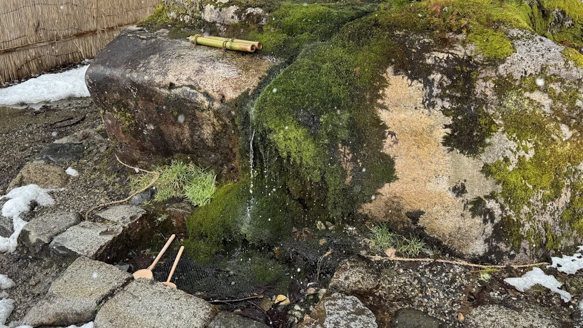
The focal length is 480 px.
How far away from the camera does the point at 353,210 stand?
3.11m

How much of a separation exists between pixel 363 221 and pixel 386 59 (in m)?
1.04

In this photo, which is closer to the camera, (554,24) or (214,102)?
(214,102)

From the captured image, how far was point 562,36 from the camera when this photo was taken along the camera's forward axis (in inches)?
160

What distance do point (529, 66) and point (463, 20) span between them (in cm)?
49

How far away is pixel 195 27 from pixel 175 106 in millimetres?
959

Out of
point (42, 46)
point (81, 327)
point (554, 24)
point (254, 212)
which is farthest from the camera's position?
point (42, 46)

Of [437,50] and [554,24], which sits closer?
[437,50]

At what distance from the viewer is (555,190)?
2906 mm

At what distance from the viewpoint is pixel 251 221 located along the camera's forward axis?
127 inches

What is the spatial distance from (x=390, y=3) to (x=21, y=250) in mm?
3015

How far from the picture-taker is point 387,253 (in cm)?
299

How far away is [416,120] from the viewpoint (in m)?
2.90

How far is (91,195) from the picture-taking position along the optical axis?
3.81m

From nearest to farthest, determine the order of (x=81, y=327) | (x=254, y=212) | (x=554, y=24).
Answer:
(x=81, y=327), (x=254, y=212), (x=554, y=24)

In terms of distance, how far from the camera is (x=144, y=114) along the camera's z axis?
3729mm

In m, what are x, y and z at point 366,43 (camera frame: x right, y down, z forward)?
(0.48, -0.78, 3.13)

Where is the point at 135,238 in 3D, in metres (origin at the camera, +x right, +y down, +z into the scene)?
(-1.11, 0.53, 3.34)

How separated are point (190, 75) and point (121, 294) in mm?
1600

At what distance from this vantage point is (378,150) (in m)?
2.96

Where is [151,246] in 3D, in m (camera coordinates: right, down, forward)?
(-1.01, 0.59, 3.38)

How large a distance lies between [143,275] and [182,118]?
1192 mm

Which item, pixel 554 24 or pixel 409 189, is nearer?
pixel 409 189
